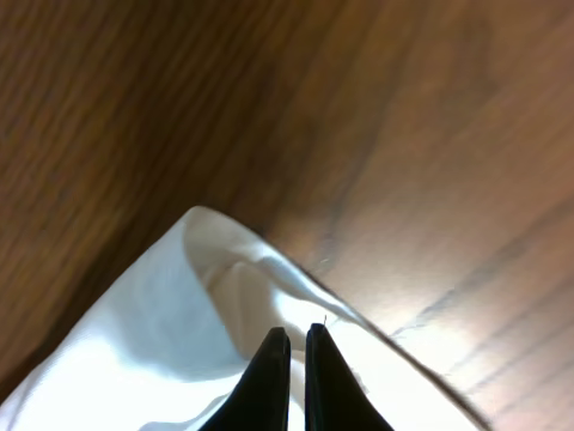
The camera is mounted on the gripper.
The z-distance from the camera to pixel x=261, y=325 is 13 cm.
The z-distance from the camera to pixel x=168, y=135 is 13 cm.
Relative to the camera, pixel x=519, y=149 sits at a depth of 12 cm.
Along the camera's viewing axis, pixel x=260, y=171 is 13 cm out.
The camera depth at pixel x=8, y=190 is 13 cm.
Going straight from pixel x=373, y=208 to pixel x=519, y=149 covers 5 cm.
Pixel x=451, y=104 lies at roughly 12 cm from the camera.
